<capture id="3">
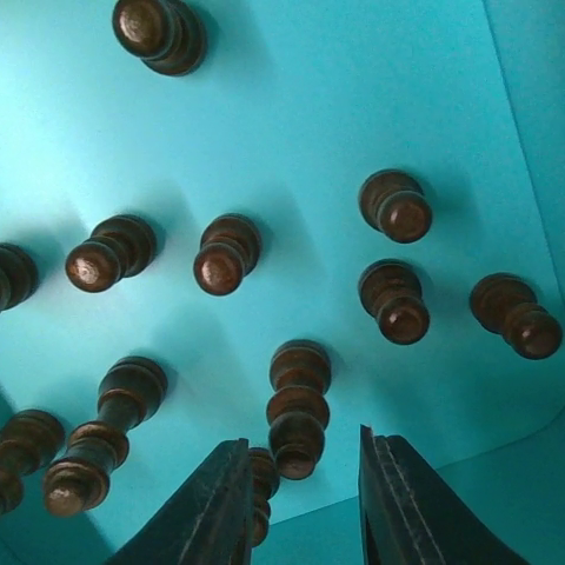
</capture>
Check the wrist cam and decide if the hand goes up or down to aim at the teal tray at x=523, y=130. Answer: up
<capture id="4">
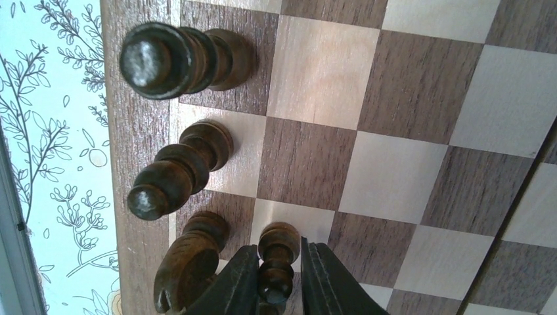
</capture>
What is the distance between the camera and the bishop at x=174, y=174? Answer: 2.5 in
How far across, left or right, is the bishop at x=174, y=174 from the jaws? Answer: left 1.0 in
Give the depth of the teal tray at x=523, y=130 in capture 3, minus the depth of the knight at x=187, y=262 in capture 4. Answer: 1.5 in
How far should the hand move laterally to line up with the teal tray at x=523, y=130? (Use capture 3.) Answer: right 1.9 in
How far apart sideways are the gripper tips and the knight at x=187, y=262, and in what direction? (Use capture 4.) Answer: left 1.1 in
